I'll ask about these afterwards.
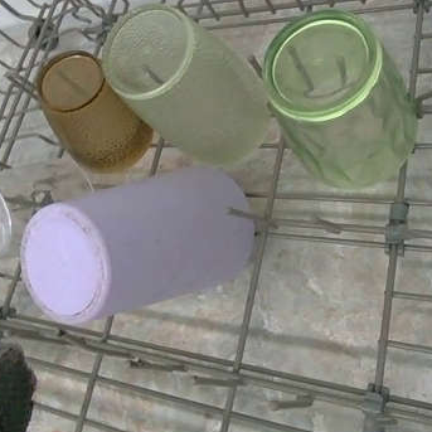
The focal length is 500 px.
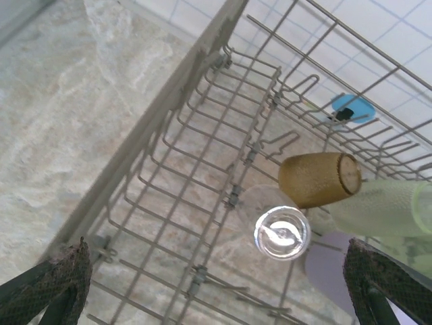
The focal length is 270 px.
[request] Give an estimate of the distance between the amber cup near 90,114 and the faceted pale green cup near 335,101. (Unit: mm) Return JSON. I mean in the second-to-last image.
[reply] {"answer_mm": 180}
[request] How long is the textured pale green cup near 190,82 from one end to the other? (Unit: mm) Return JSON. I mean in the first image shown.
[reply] {"answer_mm": 127}
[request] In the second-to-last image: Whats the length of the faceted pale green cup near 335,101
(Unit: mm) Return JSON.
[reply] {"answer_mm": 112}
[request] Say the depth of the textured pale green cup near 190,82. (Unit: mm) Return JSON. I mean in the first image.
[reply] {"answer_mm": 275}
